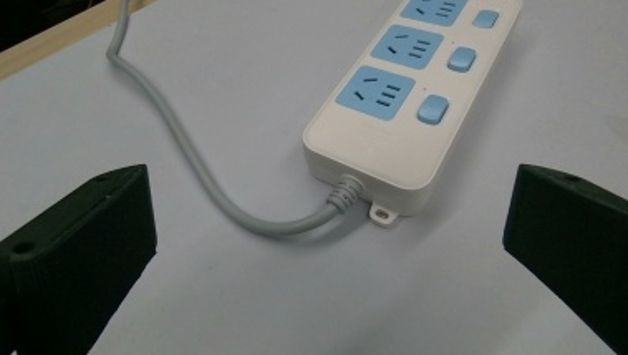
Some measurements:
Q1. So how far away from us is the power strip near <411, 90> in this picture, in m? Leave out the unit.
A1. 0.199

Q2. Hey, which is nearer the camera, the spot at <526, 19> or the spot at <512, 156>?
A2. spot at <512, 156>

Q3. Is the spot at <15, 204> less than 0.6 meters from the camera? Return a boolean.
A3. true

